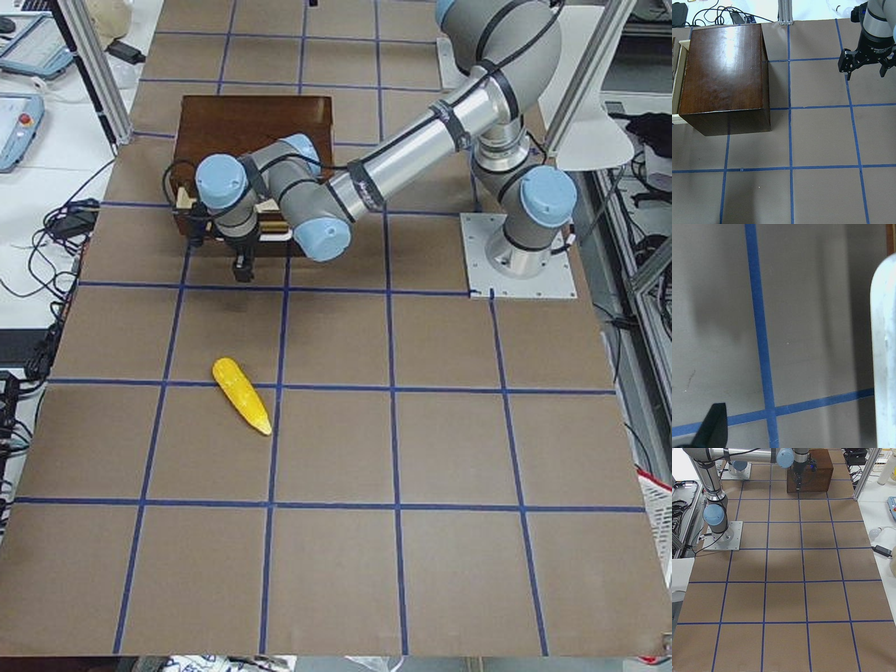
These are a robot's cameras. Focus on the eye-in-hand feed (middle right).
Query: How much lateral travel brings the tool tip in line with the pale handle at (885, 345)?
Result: 4 cm right
